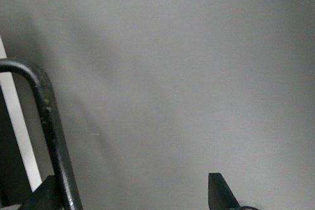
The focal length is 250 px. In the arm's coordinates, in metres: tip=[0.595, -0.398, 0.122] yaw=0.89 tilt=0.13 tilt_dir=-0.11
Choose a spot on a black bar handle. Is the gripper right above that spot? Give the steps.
Black bar handle: at (51, 125)
Going straight down, the gripper lands at: (135, 127)
Error right in the image ≈ -0.046 m
Error up in the image ≈ 0.050 m
Image right, in the arm's axes = (cos(yaw), sin(yaw)) = (cos(0.89), sin(0.89)) = (0.629, 0.777)
Image up, in the arm's axes = (-sin(yaw), cos(yaw)) = (-0.777, 0.629)
Move = error right × image right + error up × image up = -0.046 × (0.629, 0.777) + 0.050 × (-0.777, 0.629) = (-0.068, -0.004) m
Target = tip + move = (0.595, -0.398) + (-0.068, -0.004) = (0.527, -0.402) m
Distance to move = √((-0.068)² + (-0.004)²) = 0.068 m
Lined up (within 0.02 m)? 0.068 ≥ 0.02, so no
